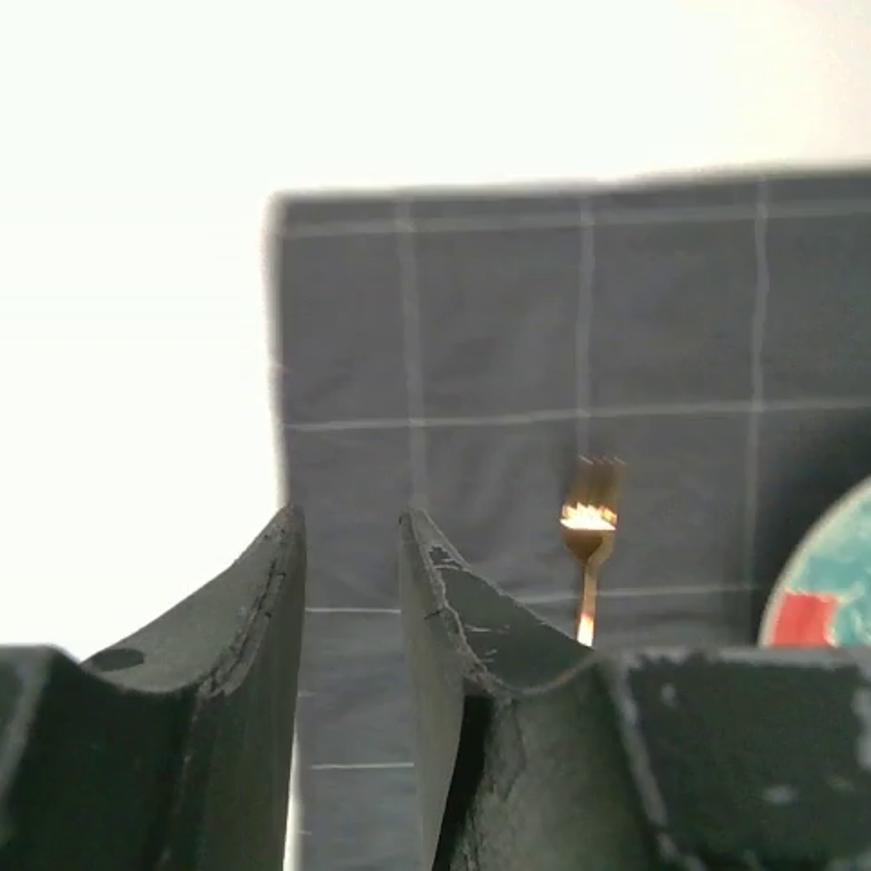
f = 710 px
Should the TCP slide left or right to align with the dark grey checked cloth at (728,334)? Going by the photo, right.
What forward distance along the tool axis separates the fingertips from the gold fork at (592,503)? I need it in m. Looks like 0.126 m.
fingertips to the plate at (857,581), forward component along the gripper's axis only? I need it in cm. Roughly 9.1 cm ahead of the tips.
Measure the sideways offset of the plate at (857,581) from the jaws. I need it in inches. Approximately 10.2 in to the right.
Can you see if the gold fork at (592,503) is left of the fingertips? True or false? false
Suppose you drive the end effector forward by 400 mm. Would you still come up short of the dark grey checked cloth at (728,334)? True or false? false
